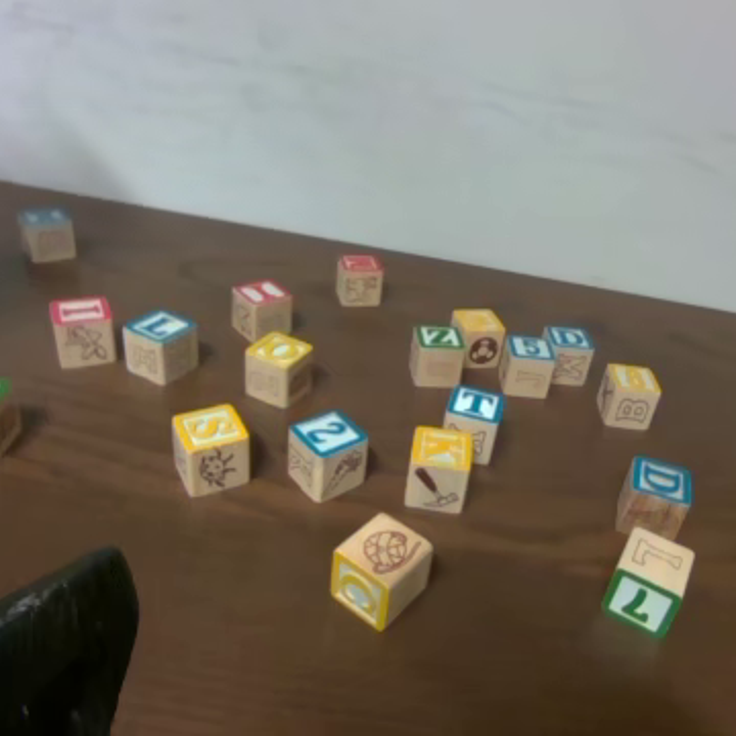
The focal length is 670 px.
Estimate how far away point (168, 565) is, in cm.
28.8
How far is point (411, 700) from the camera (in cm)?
25.4
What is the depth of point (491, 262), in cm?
62.0
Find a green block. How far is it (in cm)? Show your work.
Location: (640, 602)
Edges: (609, 589), (672, 619)
Size in the image = √((672 - 609)² + (619 - 589)²) = 70 px
Physical size ≈ 2.9 cm
Distance from the camera = focal length · physical size / size in the image = 670 · 2.9 / 70 = 27.8 cm
